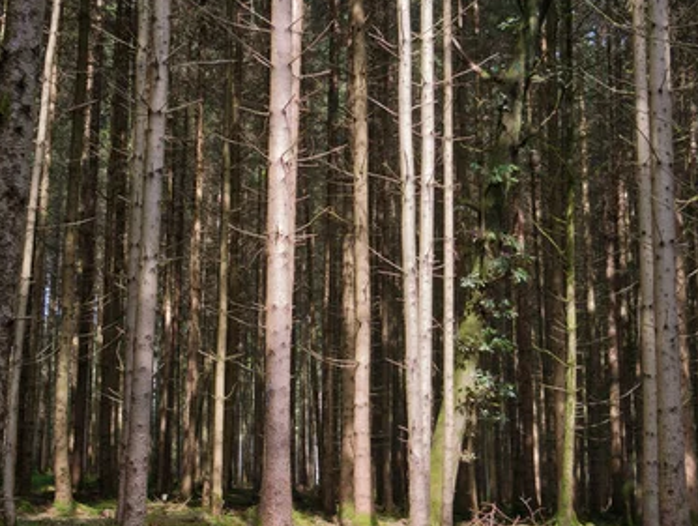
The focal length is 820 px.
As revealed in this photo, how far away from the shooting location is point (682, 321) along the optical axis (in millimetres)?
15427

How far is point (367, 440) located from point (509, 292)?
11185 mm

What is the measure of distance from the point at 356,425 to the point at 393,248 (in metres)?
10.9

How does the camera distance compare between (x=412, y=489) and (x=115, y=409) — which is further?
(x=115, y=409)

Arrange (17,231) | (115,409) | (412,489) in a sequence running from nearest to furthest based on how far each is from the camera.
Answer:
1. (17,231)
2. (412,489)
3. (115,409)

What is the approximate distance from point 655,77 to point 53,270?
26.1 metres

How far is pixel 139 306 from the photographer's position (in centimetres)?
928

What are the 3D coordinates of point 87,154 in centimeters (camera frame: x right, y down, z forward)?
(-511, -212, 1613)

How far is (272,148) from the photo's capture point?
1039 centimetres

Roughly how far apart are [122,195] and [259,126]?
764 centimetres

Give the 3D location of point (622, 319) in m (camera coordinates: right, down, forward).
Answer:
(6.96, 1.43, 20.87)

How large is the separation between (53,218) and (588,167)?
18.9 metres

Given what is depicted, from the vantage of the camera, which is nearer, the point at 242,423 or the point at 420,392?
the point at 420,392

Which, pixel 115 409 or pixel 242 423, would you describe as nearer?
pixel 115 409

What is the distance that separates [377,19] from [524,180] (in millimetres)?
5787

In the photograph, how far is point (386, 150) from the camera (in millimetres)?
22038

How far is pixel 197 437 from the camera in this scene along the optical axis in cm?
2052

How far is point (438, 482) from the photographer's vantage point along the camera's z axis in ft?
38.5

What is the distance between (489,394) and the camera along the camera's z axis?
12.6 metres

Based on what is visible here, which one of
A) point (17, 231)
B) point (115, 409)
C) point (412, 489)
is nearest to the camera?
point (17, 231)

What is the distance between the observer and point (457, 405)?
12.2 m

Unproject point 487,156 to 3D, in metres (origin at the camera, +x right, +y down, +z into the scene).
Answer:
(2.27, -1.75, 13.45)

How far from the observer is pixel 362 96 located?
545 inches
